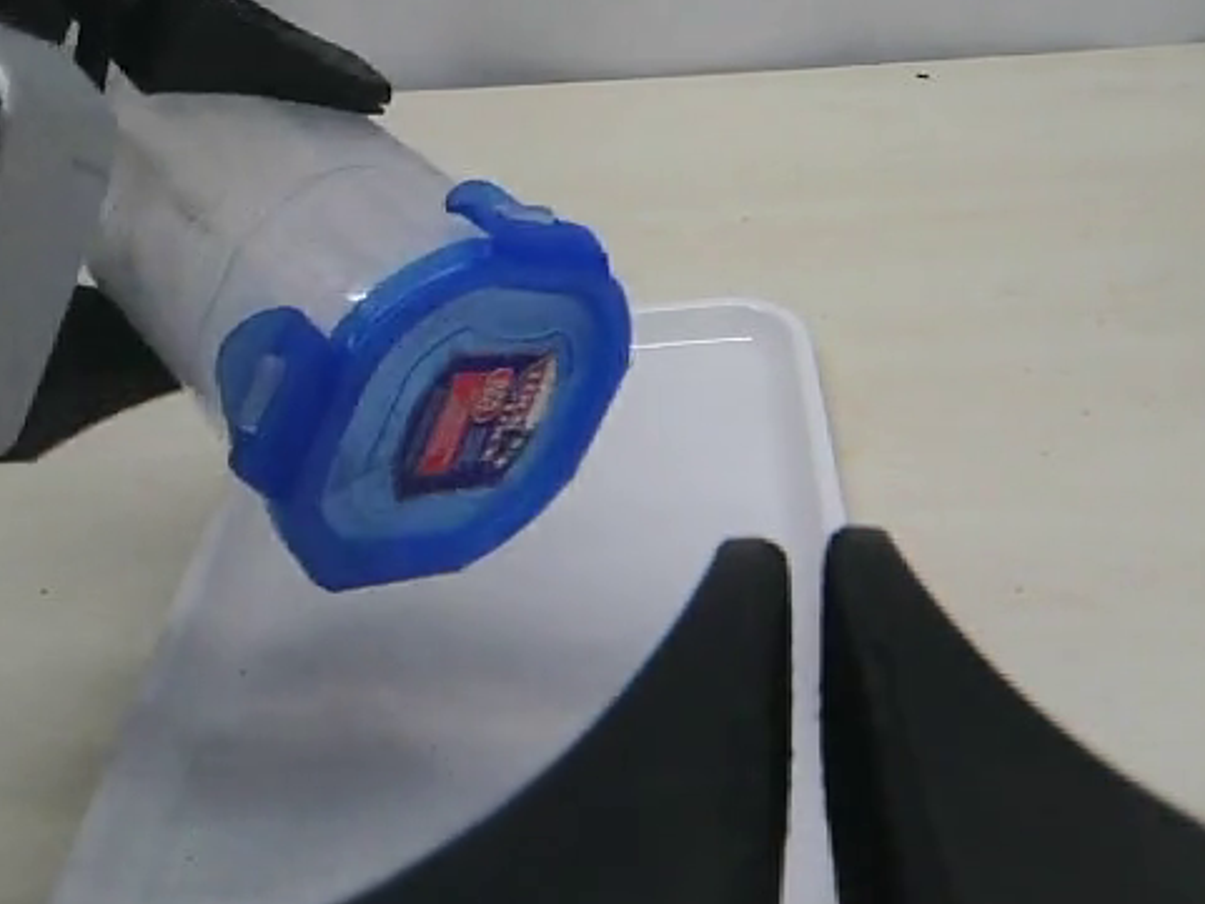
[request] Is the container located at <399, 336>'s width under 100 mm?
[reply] Yes.
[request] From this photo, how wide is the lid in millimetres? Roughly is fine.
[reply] 66 mm.
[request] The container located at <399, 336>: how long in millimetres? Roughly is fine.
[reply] 96 mm.
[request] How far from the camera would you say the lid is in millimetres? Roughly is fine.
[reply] 198 mm.
